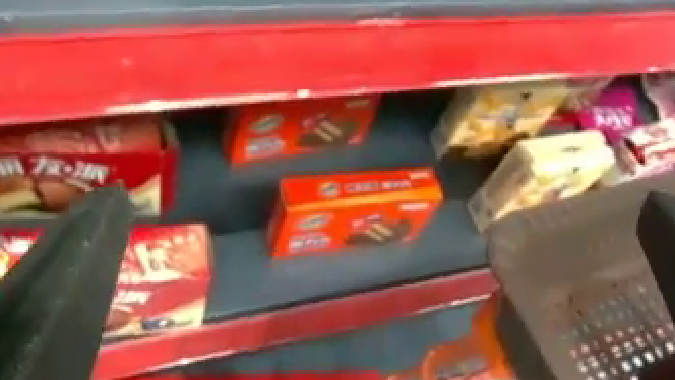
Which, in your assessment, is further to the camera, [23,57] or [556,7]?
[556,7]

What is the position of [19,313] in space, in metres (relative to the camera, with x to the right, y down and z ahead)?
(-0.042, 0.017, 0.088)

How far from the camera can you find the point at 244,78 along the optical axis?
0.34 meters

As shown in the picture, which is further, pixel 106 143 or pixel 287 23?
pixel 106 143

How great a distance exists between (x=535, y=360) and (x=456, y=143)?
50.8 centimetres

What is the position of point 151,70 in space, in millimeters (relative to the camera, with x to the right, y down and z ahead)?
(-88, -56, 320)

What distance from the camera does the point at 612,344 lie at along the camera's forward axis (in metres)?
0.45

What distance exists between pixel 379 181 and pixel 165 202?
0.23 metres

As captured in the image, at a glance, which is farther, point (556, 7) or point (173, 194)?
point (173, 194)

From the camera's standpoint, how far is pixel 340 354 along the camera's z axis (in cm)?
113.3

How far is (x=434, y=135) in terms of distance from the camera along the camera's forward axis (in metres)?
0.89

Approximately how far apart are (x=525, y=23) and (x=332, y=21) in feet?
0.40

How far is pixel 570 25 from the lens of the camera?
1.338 feet

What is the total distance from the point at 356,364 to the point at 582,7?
844 mm

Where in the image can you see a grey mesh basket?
(651,330)

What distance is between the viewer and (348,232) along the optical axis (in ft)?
2.48

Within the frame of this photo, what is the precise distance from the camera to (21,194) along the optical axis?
26.00 inches

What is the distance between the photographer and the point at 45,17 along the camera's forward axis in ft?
0.98
